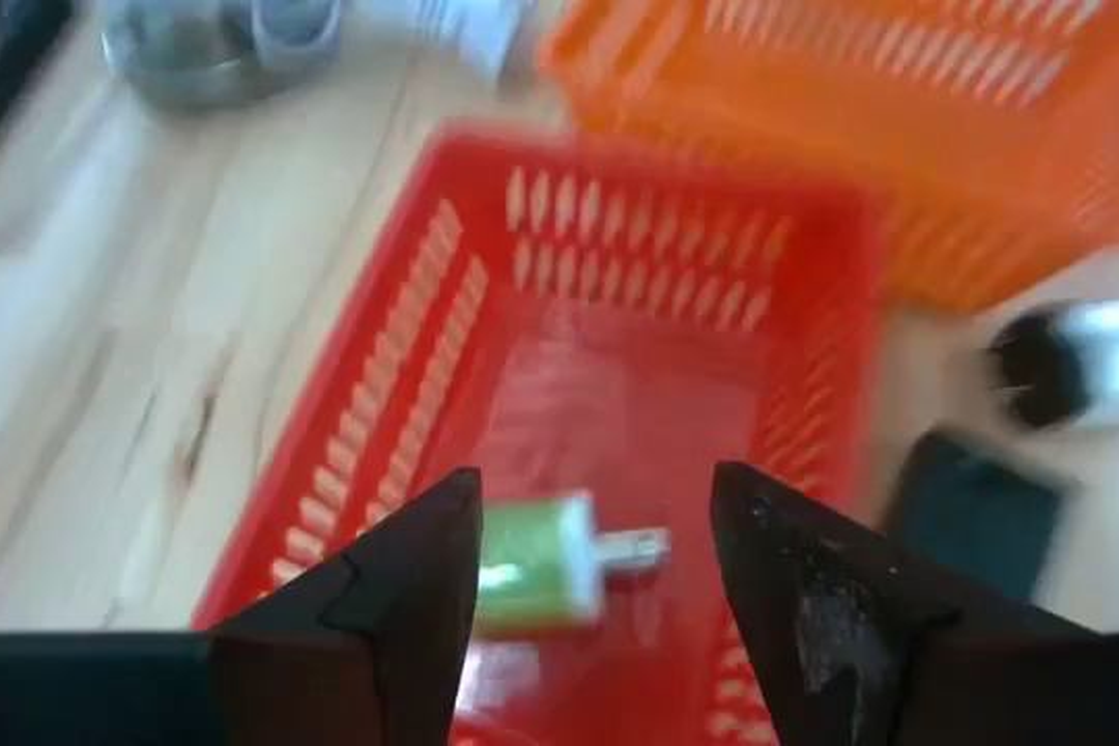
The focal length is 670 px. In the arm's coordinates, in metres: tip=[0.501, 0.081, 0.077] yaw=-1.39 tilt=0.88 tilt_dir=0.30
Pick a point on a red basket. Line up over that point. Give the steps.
Red basket: pixel (353, 477)
Going straight down, the gripper lands at: (620, 578)
Offset right in the image ≈ -0.062 m
Offset up in the image ≈ 0.023 m
Image right, in the arm's axes = (cos(yaw), sin(yaw)) = (cos(-1.39), sin(-1.39)) = (0.180, -0.984)
Image up, in the arm's axes = (-sin(yaw), cos(yaw)) = (0.984, 0.180)
Move = offset right * image right + offset up * image up = -0.062 * (0.180, -0.984) + 0.023 * (0.984, 0.180) = (0.011, 0.065) m
Target = tip + move = (0.501, 0.081) + (0.011, 0.065) = (0.512, 0.146) m
Length of the move = sqrt(0.011^2 + 0.065^2) = 0.066 m
Already lined up (within 0.02 m)? 0.066 >= 0.02, so no
